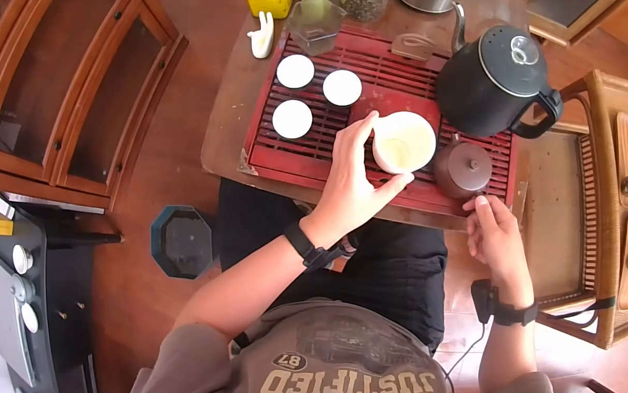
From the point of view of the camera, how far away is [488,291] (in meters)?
0.400

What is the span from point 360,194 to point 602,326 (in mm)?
683

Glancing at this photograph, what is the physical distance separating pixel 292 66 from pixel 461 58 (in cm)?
24.5

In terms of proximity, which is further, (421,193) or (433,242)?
(433,242)

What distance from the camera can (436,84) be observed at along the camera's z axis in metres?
0.466

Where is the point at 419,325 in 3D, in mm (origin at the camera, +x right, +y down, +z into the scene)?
(186, 249, 546)

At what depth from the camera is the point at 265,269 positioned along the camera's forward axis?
405mm

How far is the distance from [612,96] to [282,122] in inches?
30.88

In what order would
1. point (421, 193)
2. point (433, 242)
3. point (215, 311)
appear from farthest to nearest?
point (433, 242) → point (421, 193) → point (215, 311)

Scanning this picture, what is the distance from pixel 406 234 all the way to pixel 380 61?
1.099 ft

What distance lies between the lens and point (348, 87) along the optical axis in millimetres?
426

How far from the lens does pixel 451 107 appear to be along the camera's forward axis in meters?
0.447

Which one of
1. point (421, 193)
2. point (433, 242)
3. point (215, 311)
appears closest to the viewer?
point (215, 311)

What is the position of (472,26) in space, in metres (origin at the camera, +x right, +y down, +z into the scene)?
(0.317, -0.350, 0.532)

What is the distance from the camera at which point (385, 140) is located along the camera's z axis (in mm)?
443

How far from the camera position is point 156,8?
3.285 feet

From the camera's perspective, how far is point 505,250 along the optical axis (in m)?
0.353

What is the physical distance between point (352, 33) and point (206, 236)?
72.4cm

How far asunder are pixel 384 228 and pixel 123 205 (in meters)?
1.122

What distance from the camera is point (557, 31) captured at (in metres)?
0.976

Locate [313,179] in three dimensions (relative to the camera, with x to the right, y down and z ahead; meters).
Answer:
(-0.001, -0.025, 0.459)

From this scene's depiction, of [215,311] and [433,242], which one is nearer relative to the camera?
[215,311]

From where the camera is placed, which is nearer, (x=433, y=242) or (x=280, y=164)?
(x=280, y=164)
